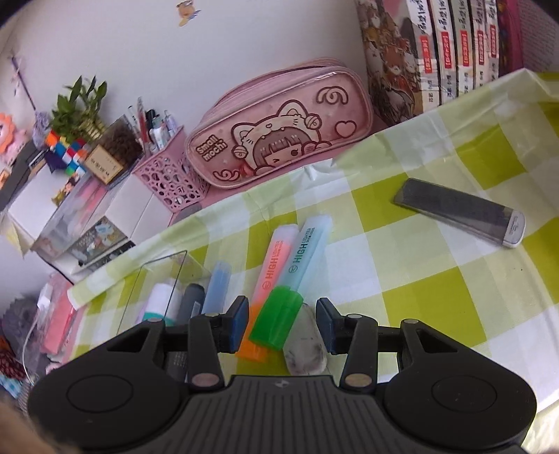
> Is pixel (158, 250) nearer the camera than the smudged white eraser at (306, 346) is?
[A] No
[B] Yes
A
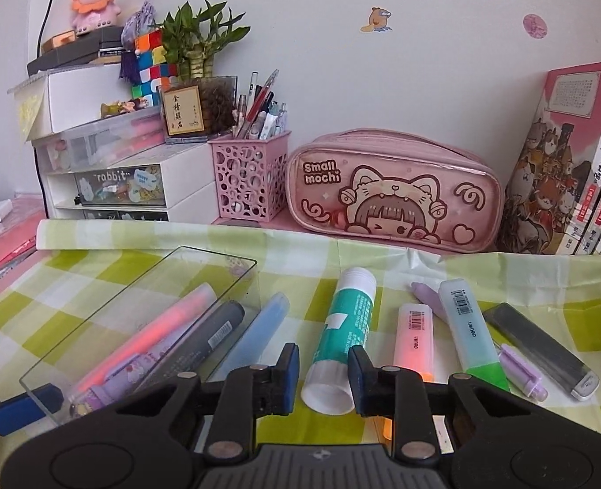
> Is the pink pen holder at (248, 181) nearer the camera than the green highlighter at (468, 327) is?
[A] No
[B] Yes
A
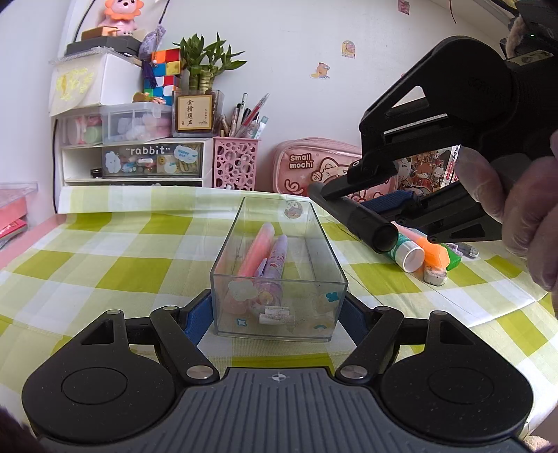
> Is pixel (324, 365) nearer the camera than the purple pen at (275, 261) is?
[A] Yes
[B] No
A
